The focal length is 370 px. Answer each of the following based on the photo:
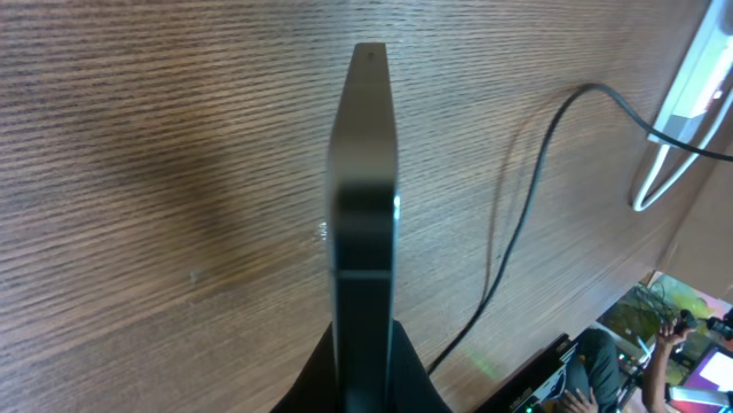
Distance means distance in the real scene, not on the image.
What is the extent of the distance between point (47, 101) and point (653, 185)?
581mm

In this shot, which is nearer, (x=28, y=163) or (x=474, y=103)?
(x=28, y=163)

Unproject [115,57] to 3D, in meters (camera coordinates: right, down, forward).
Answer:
(-0.066, -0.039, 0.097)

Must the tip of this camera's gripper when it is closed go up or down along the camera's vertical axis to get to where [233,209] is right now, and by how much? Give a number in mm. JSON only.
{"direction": "up", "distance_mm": 33}

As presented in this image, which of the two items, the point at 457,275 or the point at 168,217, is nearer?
the point at 168,217

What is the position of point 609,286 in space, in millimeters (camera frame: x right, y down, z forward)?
(387, 125, 587)

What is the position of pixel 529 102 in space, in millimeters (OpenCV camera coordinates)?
(97, -62, 220)

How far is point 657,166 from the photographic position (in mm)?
392

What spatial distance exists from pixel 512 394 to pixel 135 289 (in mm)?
495

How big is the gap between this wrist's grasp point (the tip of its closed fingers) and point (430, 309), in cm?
17.7

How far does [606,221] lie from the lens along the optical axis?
415mm

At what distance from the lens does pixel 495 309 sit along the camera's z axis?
0.335 metres

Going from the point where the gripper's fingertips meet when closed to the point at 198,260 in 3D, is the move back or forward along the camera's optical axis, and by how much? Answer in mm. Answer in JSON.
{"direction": "forward", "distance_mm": 42}

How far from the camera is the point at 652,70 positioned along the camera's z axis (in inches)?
11.95

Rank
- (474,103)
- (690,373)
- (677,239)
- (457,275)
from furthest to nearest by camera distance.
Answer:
(690,373)
(677,239)
(457,275)
(474,103)

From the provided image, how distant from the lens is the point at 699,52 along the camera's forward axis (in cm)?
32.1

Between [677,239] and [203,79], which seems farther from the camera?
[677,239]

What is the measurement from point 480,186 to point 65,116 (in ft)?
0.655

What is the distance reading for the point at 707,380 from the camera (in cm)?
175.1

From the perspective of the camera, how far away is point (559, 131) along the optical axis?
0.257 meters

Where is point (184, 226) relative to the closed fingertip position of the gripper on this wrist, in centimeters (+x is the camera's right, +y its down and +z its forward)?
(-6.2, -2.7, 3.3)

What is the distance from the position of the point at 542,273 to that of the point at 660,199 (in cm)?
29.6

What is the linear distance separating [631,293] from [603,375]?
681mm

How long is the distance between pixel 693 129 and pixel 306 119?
41.8 cm

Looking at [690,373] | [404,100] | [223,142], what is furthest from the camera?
[690,373]

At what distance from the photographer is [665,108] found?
1.147 ft

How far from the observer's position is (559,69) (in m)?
0.223
